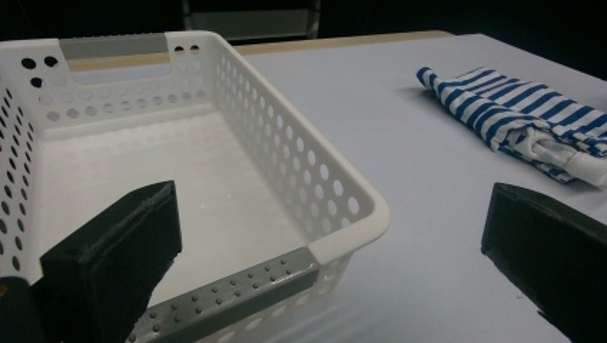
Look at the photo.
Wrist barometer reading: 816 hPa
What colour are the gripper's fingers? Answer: Black or very dark grey.
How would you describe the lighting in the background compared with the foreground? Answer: The background is very dark, whereas the foreground is noticeably brighter.
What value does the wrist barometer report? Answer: 816 hPa.
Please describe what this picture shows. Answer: The picture shows a perforated plastic basket and a folded striped cloth on a pale tabletop, with the two dark fingers of a gripper in the foreground.
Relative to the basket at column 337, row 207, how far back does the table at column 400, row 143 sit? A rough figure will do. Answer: 15cm
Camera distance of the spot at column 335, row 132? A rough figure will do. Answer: 32cm
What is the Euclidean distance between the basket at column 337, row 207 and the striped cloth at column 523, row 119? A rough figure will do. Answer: 25cm
